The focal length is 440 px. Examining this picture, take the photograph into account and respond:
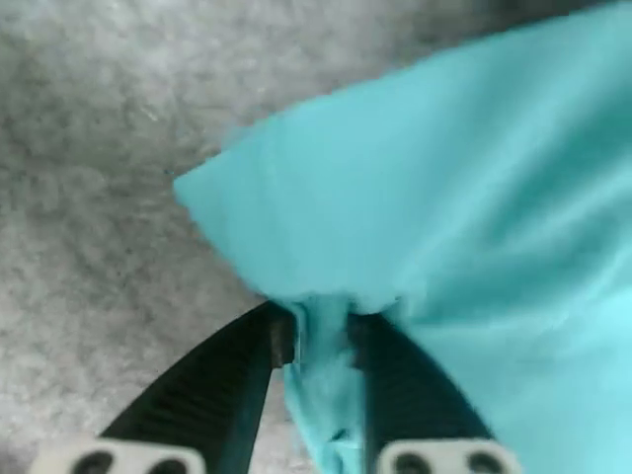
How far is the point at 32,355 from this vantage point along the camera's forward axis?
5.41 inches

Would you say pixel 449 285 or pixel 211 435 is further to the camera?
pixel 449 285

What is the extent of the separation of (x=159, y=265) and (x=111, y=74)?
1.87 inches

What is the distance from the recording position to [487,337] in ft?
0.38

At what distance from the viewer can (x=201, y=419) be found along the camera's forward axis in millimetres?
85

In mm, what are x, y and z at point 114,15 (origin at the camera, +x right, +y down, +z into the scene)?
(-40, -42, 83)

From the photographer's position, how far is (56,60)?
0.09 meters

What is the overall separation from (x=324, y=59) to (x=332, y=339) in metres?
0.07

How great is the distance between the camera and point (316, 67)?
87 millimetres

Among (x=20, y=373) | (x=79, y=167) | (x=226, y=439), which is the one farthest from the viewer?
(x=20, y=373)

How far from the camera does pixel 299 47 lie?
3.35 inches

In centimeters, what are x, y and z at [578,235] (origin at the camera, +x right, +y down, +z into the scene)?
(5.6, 0.0, 10.0)

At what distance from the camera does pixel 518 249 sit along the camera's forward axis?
104mm

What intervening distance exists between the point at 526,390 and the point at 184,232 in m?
0.10

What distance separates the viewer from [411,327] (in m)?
0.12

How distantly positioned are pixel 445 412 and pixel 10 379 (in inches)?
5.47

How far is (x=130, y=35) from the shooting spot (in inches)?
3.36

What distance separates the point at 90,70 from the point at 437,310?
9.6cm

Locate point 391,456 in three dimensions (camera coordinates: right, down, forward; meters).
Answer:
(0.011, 0.037, 0.075)

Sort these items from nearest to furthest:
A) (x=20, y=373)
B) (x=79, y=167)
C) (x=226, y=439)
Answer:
(x=226, y=439), (x=79, y=167), (x=20, y=373)

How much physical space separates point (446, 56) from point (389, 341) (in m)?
0.07

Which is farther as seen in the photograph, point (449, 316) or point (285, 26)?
point (449, 316)
